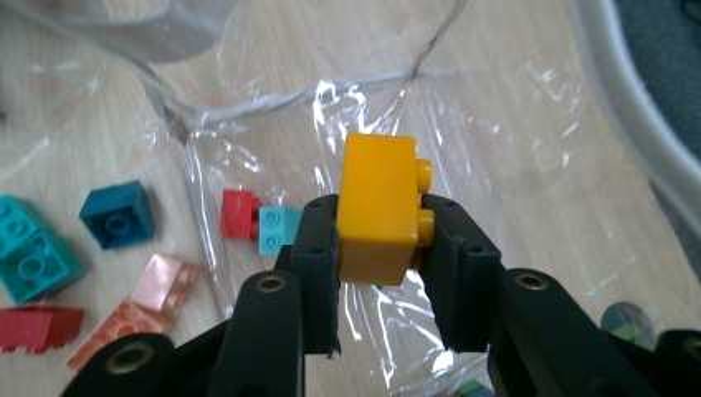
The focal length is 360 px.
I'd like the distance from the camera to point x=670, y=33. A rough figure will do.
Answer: 1210mm
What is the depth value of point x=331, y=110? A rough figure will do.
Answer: 288mm
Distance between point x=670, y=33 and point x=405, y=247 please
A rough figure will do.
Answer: 1651mm
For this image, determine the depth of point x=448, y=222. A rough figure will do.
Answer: 86mm
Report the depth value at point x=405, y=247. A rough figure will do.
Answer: 87mm
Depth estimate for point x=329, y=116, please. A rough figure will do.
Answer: 286mm
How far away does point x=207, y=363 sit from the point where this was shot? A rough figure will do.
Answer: 63mm
